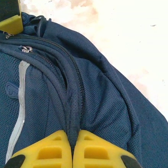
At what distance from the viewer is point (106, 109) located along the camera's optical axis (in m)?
0.126

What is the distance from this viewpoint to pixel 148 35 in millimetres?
191

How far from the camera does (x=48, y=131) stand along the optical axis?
0.402 ft

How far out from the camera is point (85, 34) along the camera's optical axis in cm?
22.7

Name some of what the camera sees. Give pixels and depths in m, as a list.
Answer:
- metal slider [26,49]: 0.152 m

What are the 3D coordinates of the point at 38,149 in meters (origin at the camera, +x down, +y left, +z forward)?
(0.031, 0.021, 0.067)

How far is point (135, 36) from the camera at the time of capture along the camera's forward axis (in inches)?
7.76

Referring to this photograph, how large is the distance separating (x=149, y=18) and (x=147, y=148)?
158 millimetres

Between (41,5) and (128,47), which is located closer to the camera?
(128,47)

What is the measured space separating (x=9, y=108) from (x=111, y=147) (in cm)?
10.6

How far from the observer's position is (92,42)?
21.8 centimetres

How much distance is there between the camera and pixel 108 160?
6.1 cm

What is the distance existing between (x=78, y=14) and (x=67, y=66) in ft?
0.502

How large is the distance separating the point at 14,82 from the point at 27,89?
19 mm

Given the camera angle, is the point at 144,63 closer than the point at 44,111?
No

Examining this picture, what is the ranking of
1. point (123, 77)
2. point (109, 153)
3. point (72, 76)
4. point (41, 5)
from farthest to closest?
point (41, 5) → point (123, 77) → point (72, 76) → point (109, 153)

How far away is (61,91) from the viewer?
0.120 metres

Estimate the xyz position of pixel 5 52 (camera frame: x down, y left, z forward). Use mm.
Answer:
(-33, 81, 148)
